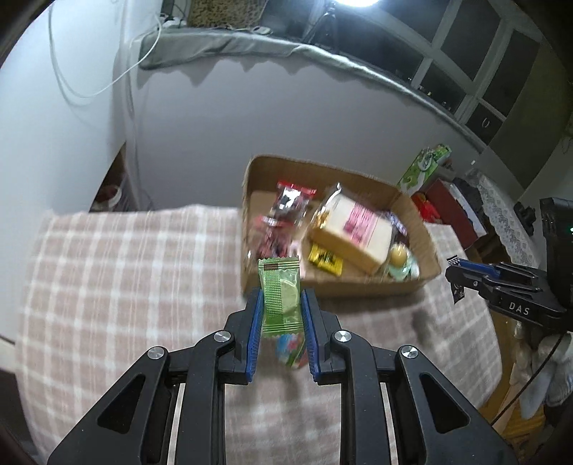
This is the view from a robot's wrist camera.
distance camera point (246, 295)
Answer:
Approximately 226 mm
How far back from the lens is point (450, 152)?
Answer:
Approximately 701 mm
How far into the scene is point (266, 352), counting from the camera?
Answer:
Approximately 198 mm
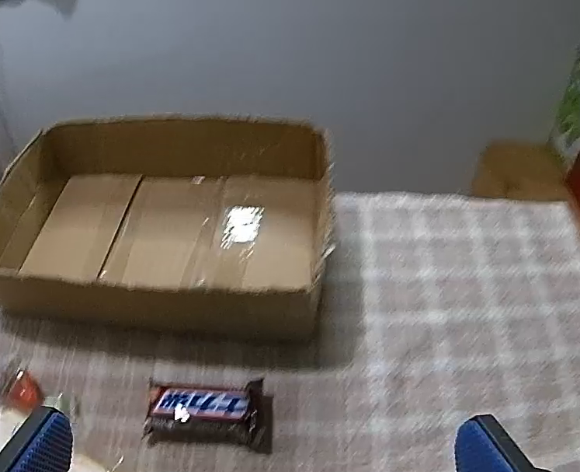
distance camera point (84, 315)
Answer:
Approximately 311 mm
How far back from the lens is point (9, 328)?
Answer:
Approximately 322 mm
How far into the scene is point (418, 302), counting from the camera?
Answer:
Approximately 339 mm
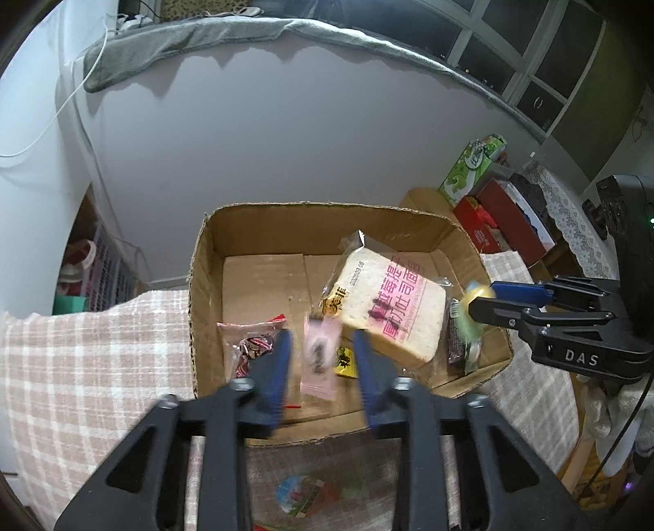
distance camera point (245, 304)
Answer:
Approximately 210 mm
How far back from the lens is point (498, 451)?
Answer:
Approximately 44 mm
How far into the scene is point (277, 476), counting from the camera?
Answer:
Approximately 145 mm
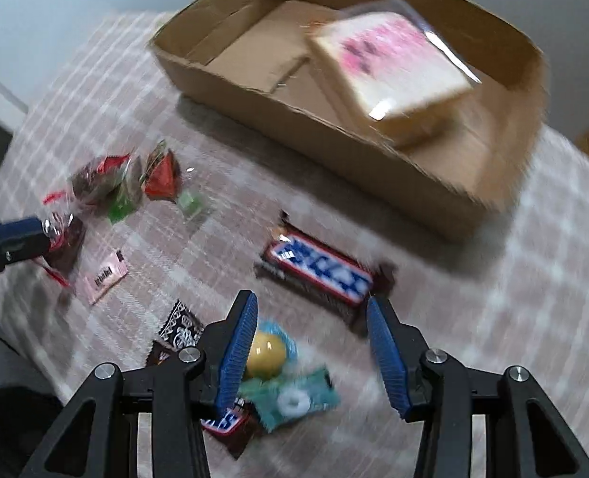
distance camera point (238, 462)
Answer:
Approximately 150 mm
How far back from the lens is point (380, 252)?
Answer:
Approximately 172 mm
How far into the scene is point (270, 366), counting from the camera?
Answer:
Approximately 150 mm
